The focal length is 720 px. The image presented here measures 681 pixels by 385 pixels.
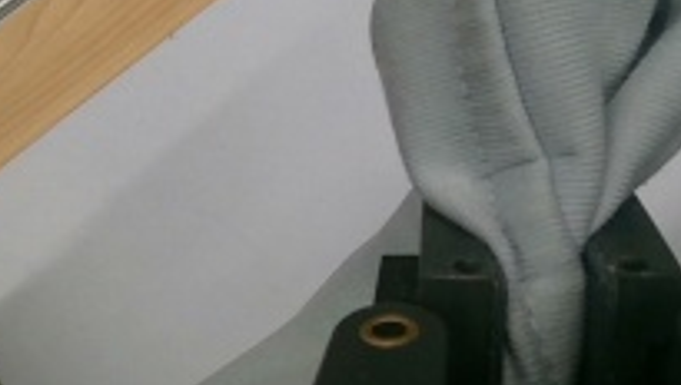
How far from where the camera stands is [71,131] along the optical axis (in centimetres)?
42.0

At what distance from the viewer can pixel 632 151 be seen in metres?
0.09

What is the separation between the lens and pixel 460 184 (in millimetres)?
91

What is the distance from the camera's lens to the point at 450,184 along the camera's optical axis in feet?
0.30

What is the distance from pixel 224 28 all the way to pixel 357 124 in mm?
98

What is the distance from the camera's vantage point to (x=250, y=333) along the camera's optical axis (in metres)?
0.37

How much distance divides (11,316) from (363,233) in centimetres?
18.6

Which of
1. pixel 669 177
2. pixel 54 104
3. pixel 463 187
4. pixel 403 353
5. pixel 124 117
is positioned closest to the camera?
pixel 403 353

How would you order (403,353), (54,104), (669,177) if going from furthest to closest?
(54,104)
(669,177)
(403,353)

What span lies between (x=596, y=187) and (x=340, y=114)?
0.31 meters

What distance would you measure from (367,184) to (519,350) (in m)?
0.29

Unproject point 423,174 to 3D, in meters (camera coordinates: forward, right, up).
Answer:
(0.093, 0.011, 0.002)

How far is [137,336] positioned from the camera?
380 millimetres

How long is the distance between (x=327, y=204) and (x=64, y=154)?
15.0 cm

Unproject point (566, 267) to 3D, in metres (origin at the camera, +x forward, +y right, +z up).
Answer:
(0.086, 0.028, -0.009)

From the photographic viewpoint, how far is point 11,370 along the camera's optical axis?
38.9 centimetres

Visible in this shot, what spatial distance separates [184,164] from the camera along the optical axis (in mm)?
401

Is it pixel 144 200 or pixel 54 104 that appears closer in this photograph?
pixel 144 200

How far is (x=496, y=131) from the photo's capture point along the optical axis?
0.09 m

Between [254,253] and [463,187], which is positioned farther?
[254,253]

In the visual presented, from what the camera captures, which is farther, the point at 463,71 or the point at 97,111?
the point at 97,111

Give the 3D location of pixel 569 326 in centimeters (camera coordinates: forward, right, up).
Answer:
(8.6, 2.8, -1.7)
